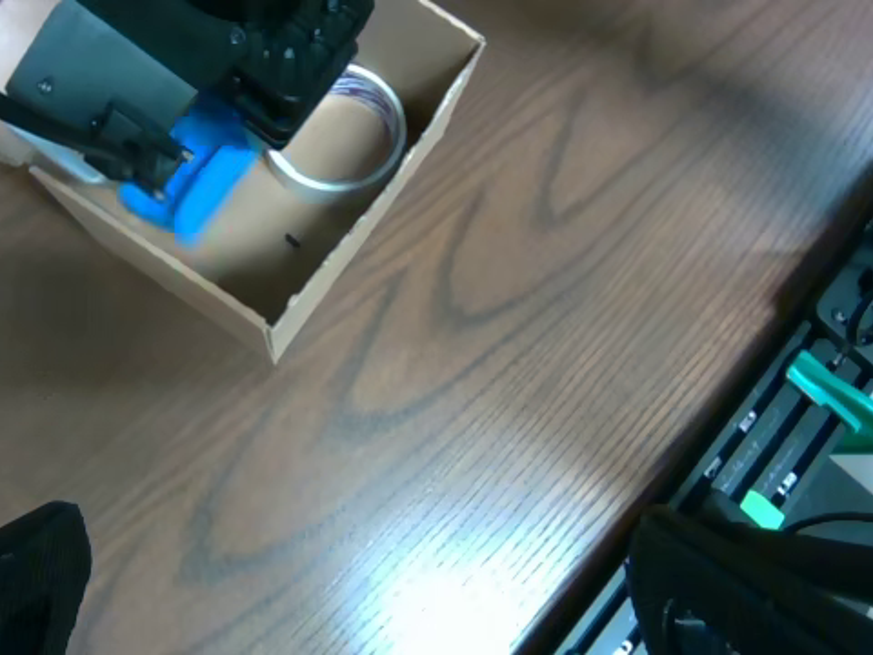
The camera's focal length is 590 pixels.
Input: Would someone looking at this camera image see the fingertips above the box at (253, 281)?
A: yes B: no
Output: B
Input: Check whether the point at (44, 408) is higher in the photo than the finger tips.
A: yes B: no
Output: A
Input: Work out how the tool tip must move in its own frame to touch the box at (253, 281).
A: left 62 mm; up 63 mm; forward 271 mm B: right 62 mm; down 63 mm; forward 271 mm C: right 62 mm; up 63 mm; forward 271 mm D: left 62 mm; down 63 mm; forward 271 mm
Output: D
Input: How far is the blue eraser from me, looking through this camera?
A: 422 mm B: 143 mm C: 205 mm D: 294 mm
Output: D
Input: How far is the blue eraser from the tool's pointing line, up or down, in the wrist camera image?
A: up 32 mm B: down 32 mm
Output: A
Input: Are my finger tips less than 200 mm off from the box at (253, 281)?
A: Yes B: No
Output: B
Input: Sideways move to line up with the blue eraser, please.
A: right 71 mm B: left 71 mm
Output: B
